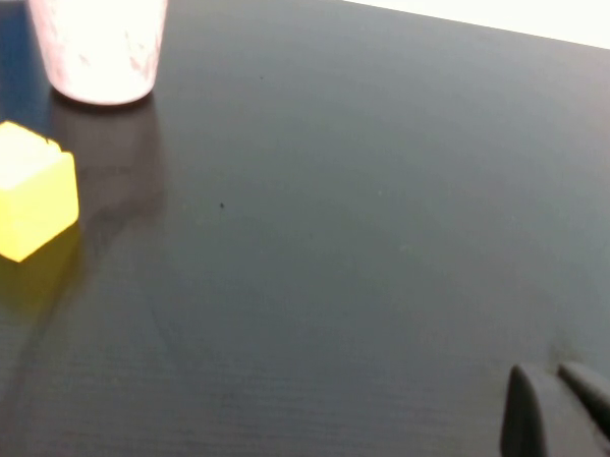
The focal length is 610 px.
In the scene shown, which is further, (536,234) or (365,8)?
(365,8)

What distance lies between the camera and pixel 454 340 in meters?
0.263

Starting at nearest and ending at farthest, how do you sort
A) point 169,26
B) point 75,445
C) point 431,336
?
1. point 75,445
2. point 431,336
3. point 169,26

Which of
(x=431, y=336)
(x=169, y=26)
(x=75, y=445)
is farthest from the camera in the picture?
(x=169, y=26)

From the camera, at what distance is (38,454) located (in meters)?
0.193

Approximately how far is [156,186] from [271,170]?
0.207 feet

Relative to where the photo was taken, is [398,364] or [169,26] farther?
[169,26]

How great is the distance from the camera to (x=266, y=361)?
23.6 centimetres

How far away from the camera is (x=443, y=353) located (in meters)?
0.254

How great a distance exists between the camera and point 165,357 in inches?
9.01

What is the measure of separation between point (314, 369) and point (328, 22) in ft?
1.134

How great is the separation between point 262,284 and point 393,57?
0.897ft

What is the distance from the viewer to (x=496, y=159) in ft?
1.275

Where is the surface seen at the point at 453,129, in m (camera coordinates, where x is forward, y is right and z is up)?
(0.407, 0.098, 0.065)

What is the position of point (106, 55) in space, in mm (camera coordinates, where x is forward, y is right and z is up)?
(335, -107, 94)

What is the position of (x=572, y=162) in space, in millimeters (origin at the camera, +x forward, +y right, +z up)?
(404, 173, 43)

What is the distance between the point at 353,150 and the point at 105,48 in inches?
5.82

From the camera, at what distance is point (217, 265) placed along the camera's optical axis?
0.886ft

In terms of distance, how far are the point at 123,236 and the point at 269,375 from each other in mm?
95

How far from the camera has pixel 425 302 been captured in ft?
0.914

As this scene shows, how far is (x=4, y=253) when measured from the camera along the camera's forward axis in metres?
0.253

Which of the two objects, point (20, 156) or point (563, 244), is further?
point (563, 244)

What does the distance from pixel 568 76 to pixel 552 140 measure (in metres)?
0.114
